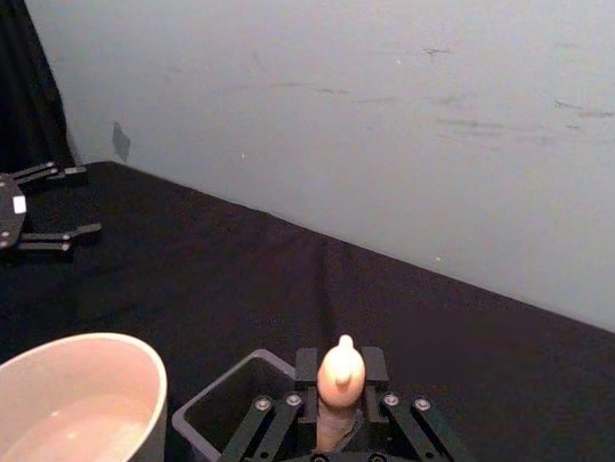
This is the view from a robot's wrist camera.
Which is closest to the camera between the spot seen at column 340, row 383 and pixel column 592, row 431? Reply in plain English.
That's the spot seen at column 340, row 383.
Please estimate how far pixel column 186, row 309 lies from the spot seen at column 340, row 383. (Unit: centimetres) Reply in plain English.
Best guess: 32.8cm.
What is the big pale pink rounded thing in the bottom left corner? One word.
Bowl
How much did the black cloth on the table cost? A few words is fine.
Can't tell from the photo
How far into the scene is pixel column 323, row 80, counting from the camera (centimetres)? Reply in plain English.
Somewhere near 46.5cm.
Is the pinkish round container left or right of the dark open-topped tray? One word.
Left
